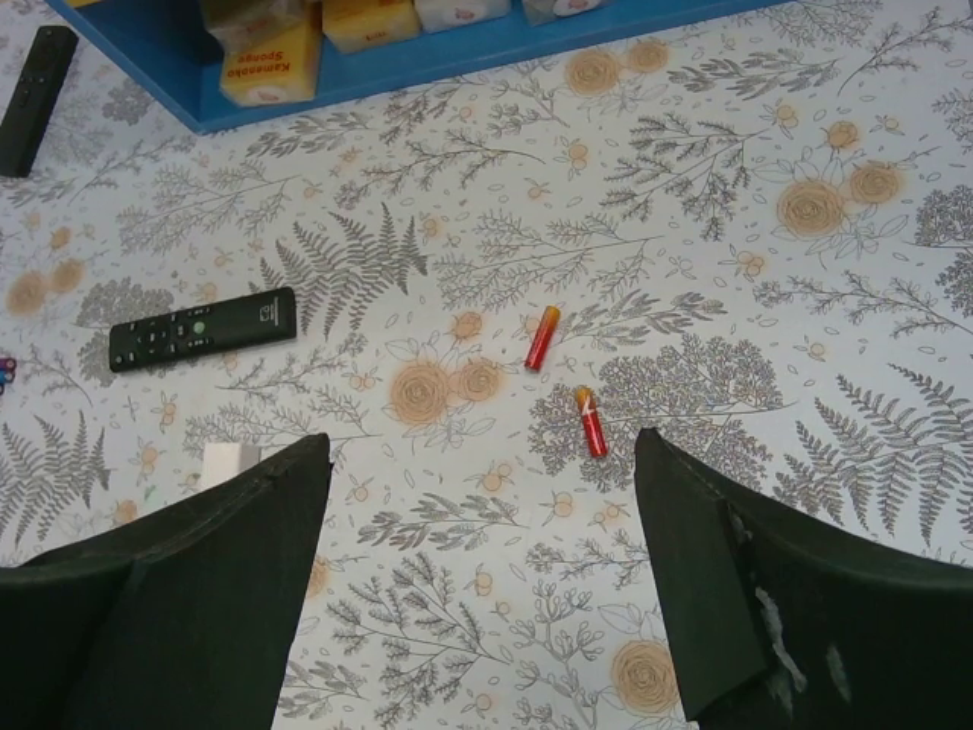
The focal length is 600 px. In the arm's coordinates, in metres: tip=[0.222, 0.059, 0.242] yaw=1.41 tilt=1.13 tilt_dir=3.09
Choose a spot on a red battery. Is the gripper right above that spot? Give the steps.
Red battery: at (586, 399)
Where the gripper would land: (568, 492)
Offset right in the image ≈ 0.014 m
Offset up in the image ≈ 0.057 m
Image right, in the arm's axes = (cos(yaw), sin(yaw)) = (cos(1.41), sin(1.41)) = (0.160, 0.987)
Image up, in the arm's axes = (-sin(yaw), cos(yaw)) = (-0.987, 0.160)
Move = offset right × image right + offset up × image up = 0.014 × (0.160, 0.987) + 0.057 × (-0.987, 0.160) = (-0.054, 0.023) m
Goal = tip + move = (0.222, 0.059) + (-0.054, 0.023) = (0.168, 0.082) m
Length of the move = √((-0.054)² + 0.023²) = 0.059 m
Lined up (within 0.02 m)? 0.059 ≥ 0.02, so no
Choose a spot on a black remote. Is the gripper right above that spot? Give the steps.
Black remote: at (262, 318)
Where the gripper would land: (568, 492)
Offset right in the image ≈ -0.214 m
Offset up in the image ≈ 0.123 m
Image right, in the arm's axes = (cos(yaw), sin(yaw)) = (cos(1.41), sin(1.41)) = (0.160, 0.987)
Image up, in the arm's axes = (-sin(yaw), cos(yaw)) = (-0.987, 0.160)
Move = offset right × image right + offset up × image up = -0.214 × (0.160, 0.987) + 0.123 × (-0.987, 0.160) = (-0.156, -0.192) m
Goal = tip + move = (0.222, 0.059) + (-0.156, -0.192) = (0.066, -0.133) m
Length of the move = √((-0.156)² + (-0.192)²) = 0.247 m
Lined up (within 0.02 m)? 0.247 ≥ 0.02, so no
